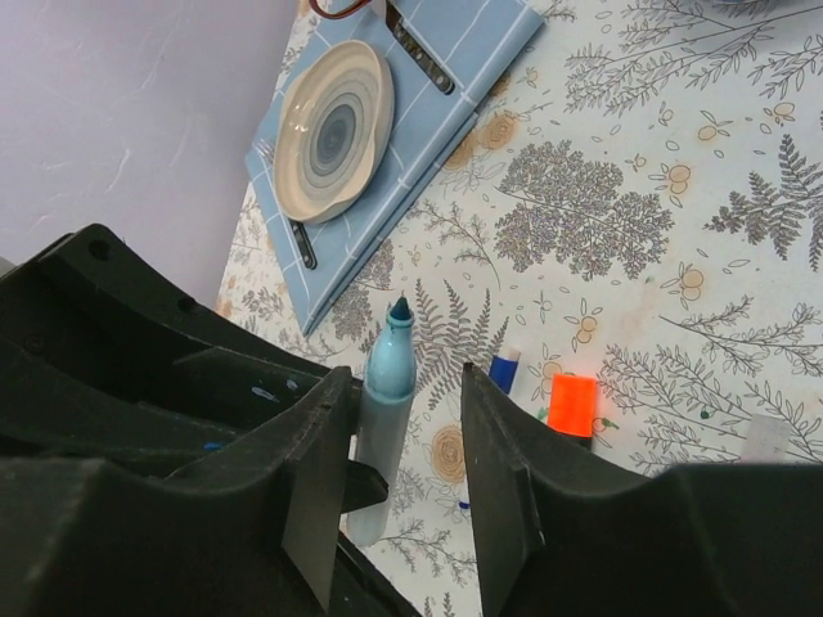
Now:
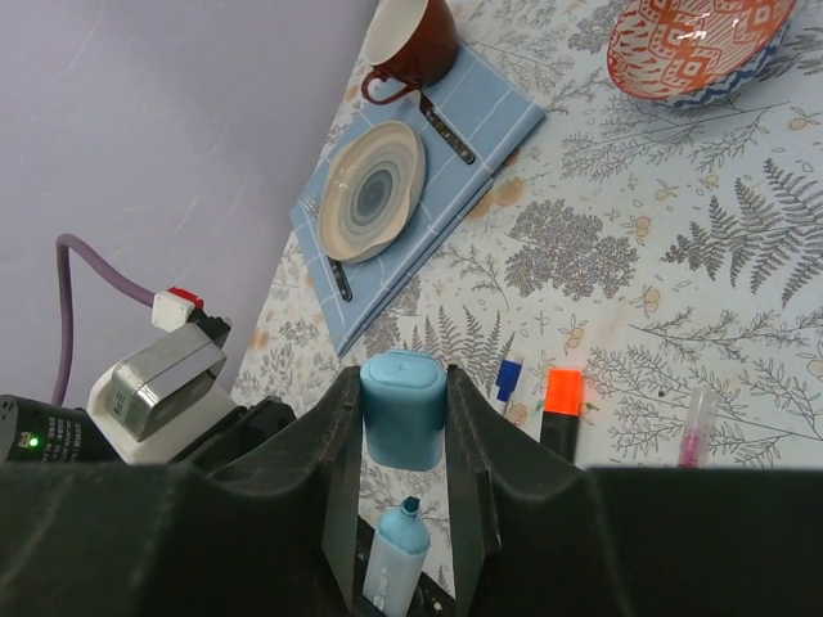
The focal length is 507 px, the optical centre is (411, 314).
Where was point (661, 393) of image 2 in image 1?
[704, 415]
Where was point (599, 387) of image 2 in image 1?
[619, 398]
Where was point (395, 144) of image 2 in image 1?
[357, 71]
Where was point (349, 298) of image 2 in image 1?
[313, 266]
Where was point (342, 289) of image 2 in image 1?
[305, 255]
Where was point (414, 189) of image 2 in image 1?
[381, 129]
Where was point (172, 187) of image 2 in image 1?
[98, 137]
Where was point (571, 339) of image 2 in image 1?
[581, 332]
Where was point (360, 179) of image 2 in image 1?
[319, 117]
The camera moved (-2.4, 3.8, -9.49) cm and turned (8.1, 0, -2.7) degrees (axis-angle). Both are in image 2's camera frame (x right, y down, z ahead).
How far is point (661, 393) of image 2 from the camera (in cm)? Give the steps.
In image 1: (704, 415)
Lens distortion: small
With the camera's turn undone = (704, 415) rotated by (-8.1, 0, 2.7) degrees = (709, 507)
Disparity in y = 507 - 393 = 114 px
Pixels from centre = 507 - 314 = 193 px
Depth = (focal length * move down - pixels from centre * move ahead) / disparity = (507 * 3.8 - 193 * (-9.49)) / 114 = (1926.6 - (-1831.57)) / 114 = 3758.17 / 114 = 33.0 cm
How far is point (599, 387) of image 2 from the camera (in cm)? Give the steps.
In image 1: (619, 398)
Lens distortion: small
With the camera's turn undone = (619, 398) rotated by (-8.1, 0, 2.7) degrees = (620, 484)
Disparity in y = 484 - 387 = 97 px
Pixels from centre = 484 - 314 = 170 px
Depth = (focal length * move down - pixels from centre * move ahead) / disparity = (507 * 3.8 - 170 * (-9.49)) / 97 = (1926.6 - (-1613.3)) / 97 = 3539.9 / 97 = 36.5 cm
